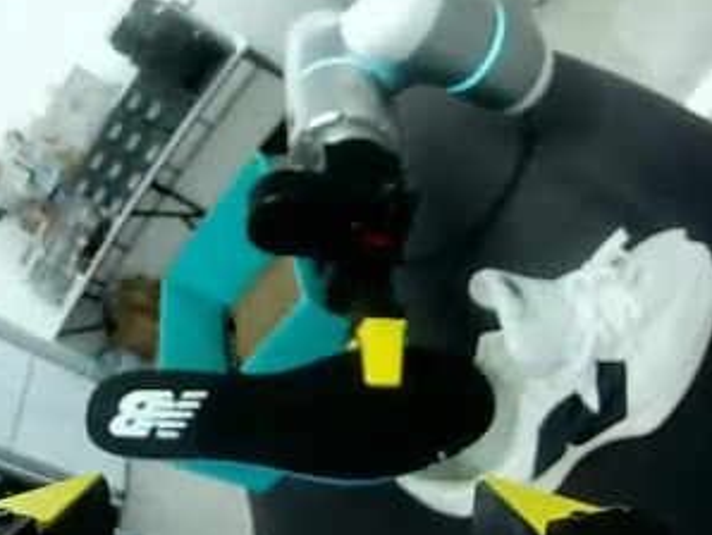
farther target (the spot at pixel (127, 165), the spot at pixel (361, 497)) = spot at pixel (127, 165)
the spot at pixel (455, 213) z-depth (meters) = 0.61
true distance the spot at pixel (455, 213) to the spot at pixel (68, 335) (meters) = 3.37
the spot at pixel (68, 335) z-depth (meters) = 3.14
